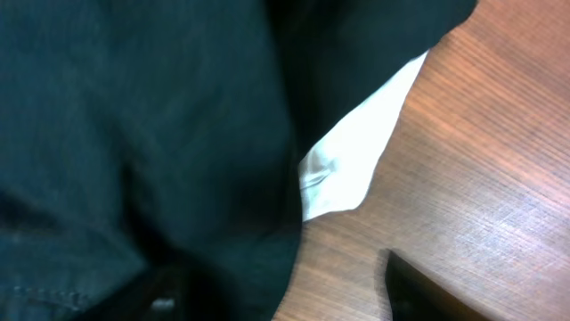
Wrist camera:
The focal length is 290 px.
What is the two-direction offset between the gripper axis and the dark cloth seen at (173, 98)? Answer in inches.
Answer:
left by 1.6 in; up by 1.8 in
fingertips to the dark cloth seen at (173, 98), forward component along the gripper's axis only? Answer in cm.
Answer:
roughly 3.5 cm
